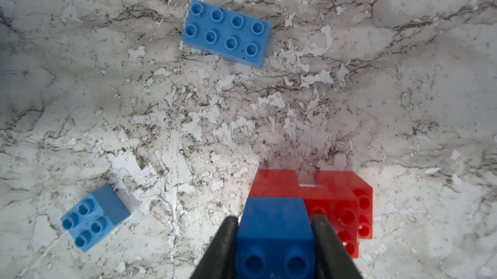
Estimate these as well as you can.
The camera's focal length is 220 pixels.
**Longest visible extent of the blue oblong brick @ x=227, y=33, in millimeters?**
64 mm

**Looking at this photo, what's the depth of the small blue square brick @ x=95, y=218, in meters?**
0.167 m

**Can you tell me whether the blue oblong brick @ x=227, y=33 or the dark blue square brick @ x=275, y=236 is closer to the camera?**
the dark blue square brick

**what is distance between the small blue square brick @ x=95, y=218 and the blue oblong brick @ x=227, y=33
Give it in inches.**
6.6 in

